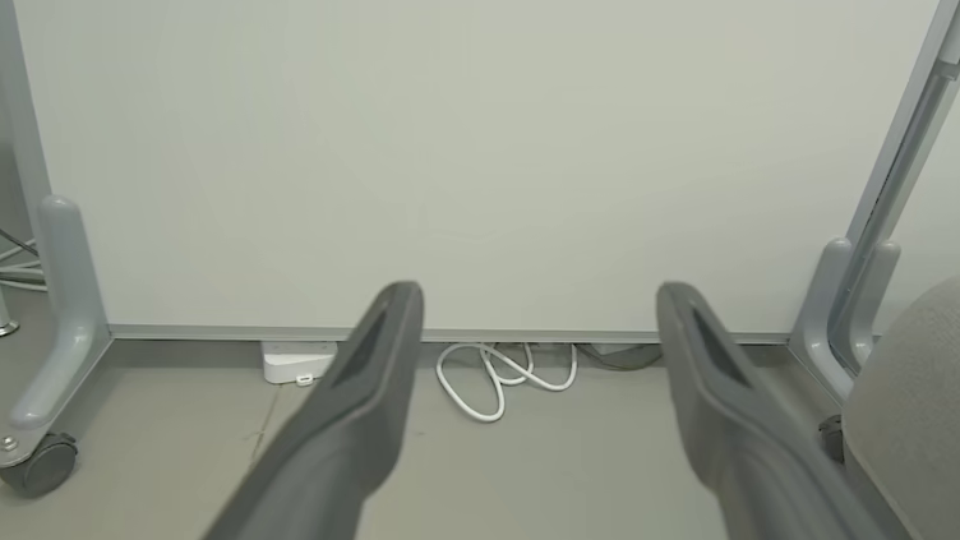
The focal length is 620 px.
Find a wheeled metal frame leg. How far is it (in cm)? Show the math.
Pixel: (70, 273)
Endpoints: (38, 447), (84, 226)
Span in pixels = sqrt((84 - 38)^2 + (447 - 226)^2) = 226 px
Actual span ≈ 23.4 cm
Depth = focal length * actual span / span in pixels = 620 * 23.4 / 226 = 64.2 cm
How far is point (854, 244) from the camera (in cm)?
85.8
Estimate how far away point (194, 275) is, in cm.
71.4
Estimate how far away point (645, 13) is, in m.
0.654
